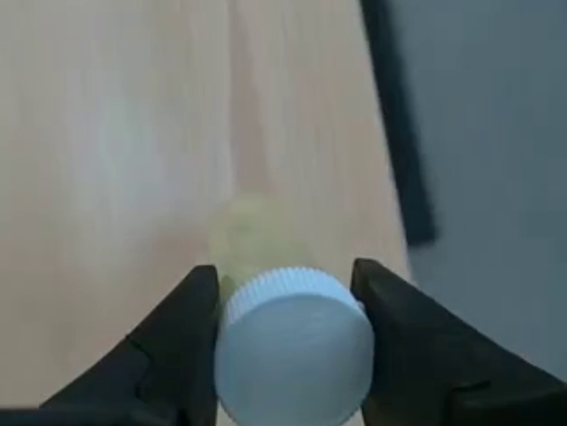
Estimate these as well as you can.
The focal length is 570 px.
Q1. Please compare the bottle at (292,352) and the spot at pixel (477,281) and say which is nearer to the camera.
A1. The bottle at (292,352) is in front.

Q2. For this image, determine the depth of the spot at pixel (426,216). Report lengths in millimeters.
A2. 1239 millimeters.

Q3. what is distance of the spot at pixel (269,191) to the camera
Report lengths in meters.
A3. Looks like 0.202 meters.

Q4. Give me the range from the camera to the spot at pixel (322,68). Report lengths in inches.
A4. Roughly 8.4 inches.

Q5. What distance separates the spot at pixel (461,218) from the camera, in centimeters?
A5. Roughly 127.4 centimeters.

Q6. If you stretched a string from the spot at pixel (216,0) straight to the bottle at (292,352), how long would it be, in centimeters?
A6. roughly 14.5 centimeters

